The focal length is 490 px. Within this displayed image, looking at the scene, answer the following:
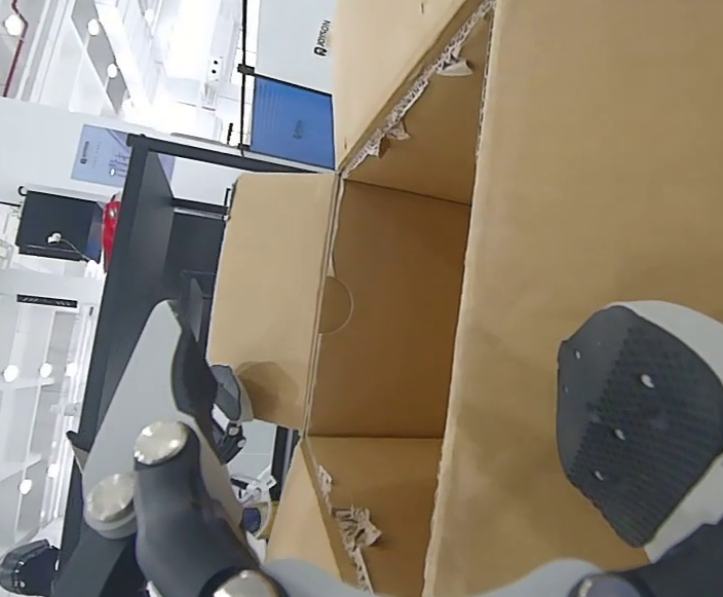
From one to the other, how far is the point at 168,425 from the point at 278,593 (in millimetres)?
38

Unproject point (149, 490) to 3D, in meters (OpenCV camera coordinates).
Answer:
(-0.032, 0.030, 0.084)

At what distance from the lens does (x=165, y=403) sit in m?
0.099

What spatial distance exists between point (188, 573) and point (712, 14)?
0.148 meters

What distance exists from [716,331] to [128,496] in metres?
0.097

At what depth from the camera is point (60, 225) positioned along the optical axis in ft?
12.959

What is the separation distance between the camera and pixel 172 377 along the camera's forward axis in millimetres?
103

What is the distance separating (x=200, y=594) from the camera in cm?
7.1

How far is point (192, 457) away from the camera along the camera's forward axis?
0.291 ft

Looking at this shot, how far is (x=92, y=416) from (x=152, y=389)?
0.859 meters

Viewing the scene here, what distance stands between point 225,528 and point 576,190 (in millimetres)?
95

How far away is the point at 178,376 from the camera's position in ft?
0.341

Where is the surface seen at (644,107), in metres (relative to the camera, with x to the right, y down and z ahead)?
(0.065, -0.043, 0.104)

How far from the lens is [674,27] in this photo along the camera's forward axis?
101mm

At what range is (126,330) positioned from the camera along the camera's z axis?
0.982 m

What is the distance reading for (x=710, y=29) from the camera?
9.8 cm

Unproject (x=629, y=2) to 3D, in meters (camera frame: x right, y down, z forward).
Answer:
(0.063, -0.070, 0.104)
